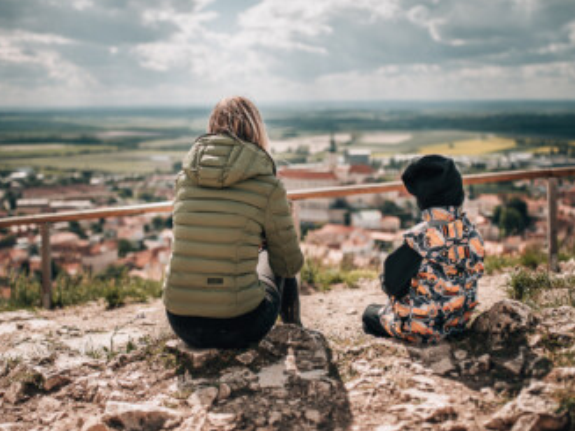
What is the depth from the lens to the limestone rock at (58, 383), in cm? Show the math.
Opposite edges: (43, 391), (69, 376)
True span across the line of sight ≈ 19.2 cm
Apparent span = sqrt((69 - 43)^2 + (391 - 376)^2) = 30 px
Focal length ≈ 500 px
Depth = focal length * true span / apparent span = 500 * 19.2 / 30 = 320.0 cm
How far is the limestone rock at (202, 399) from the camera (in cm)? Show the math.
Opposite edges: (188, 397), (217, 397)
True span across the line of sight ≈ 16.8 cm
Apparent span = 217 - 188 = 29 px
Depth = focal length * true span / apparent span = 500 * 16.8 / 29 = 289.7 cm
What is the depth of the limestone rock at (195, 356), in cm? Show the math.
Opposite edges: (164, 348), (218, 362)
True span across the line of sight ≈ 36.4 cm
Apparent span = sqrt((218 - 164)^2 + (362 - 348)^2) = 56 px
Depth = focal length * true span / apparent span = 500 * 36.4 / 56 = 325.0 cm
